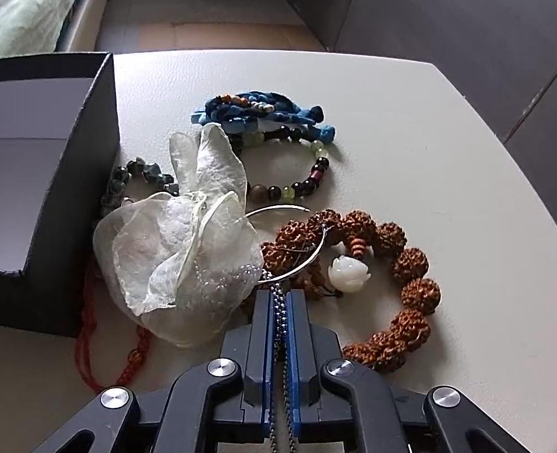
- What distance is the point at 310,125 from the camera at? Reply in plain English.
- In this image, the depth of the point at 310,125 is roughly 20.7 cm.
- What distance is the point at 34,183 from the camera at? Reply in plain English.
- In this image, the depth of the point at 34,183 is roughly 14.6 cm.
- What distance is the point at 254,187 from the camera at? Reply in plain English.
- In this image, the depth of the point at 254,187 is roughly 17.3 cm.
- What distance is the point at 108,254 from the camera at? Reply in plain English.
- In this image, the depth of the point at 108,254 is roughly 11.9 cm.
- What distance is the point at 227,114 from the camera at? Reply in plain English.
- In this image, the depth of the point at 227,114 is roughly 17.3 cm.
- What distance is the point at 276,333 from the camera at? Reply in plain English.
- In this image, the depth of the point at 276,333 is roughly 10.2 cm.
